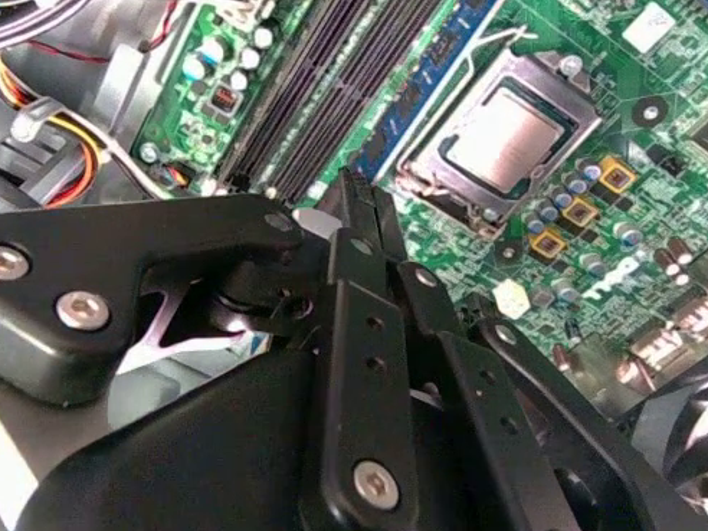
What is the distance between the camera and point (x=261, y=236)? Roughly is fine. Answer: It's roughly 4 inches from the lens.
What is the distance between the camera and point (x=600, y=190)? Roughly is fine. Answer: It's roughly 9 inches from the lens.
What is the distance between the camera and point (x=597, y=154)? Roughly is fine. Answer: It's roughly 9 inches from the lens.
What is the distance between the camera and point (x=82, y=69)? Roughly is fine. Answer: It's roughly 9 inches from the lens.
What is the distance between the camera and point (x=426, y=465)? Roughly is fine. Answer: It's roughly 3 inches from the lens.
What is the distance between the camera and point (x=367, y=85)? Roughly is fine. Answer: It's roughly 8 inches from the lens.
